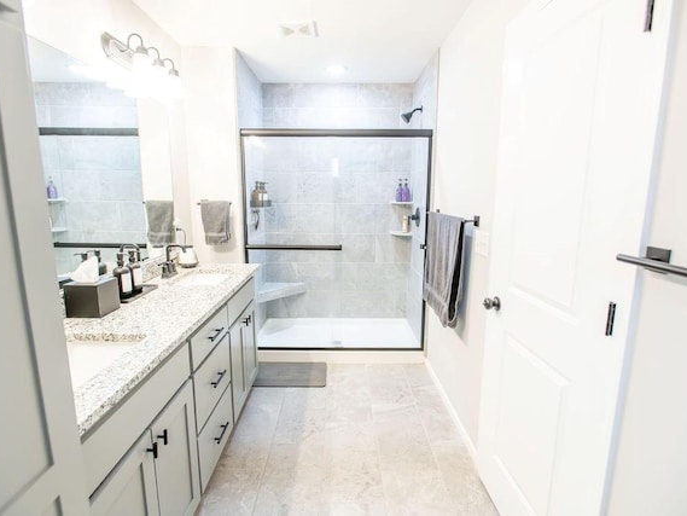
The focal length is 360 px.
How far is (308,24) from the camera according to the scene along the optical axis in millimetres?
2289

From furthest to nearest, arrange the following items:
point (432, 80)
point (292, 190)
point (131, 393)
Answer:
point (292, 190), point (432, 80), point (131, 393)

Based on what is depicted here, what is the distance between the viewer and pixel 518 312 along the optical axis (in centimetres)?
145

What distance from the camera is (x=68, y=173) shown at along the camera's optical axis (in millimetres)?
1600

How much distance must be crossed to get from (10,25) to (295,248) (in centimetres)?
259

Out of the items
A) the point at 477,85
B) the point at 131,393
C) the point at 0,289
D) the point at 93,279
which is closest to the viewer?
the point at 0,289

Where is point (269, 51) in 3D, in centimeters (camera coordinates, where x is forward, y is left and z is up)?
(274, 57, 160)

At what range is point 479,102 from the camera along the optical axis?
1.90m

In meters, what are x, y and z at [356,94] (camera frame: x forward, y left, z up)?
(3.63, -0.13, 1.66)

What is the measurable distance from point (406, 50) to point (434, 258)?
5.27 ft

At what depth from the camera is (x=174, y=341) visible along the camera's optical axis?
130 cm

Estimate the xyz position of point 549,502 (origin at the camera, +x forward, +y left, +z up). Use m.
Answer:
(1.26, -0.72, -0.85)

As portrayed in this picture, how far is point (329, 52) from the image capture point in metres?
2.76

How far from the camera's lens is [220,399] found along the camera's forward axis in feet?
6.05

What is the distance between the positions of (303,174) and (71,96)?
2.24 meters

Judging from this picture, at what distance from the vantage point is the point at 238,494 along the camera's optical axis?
1731mm

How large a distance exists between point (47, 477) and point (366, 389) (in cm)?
228

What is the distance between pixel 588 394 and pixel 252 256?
2637 mm

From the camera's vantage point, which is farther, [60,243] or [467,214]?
[467,214]

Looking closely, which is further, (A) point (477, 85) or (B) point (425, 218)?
(B) point (425, 218)

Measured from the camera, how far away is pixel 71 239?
64.6 inches

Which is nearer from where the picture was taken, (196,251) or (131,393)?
(131,393)

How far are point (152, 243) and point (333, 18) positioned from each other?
183 cm
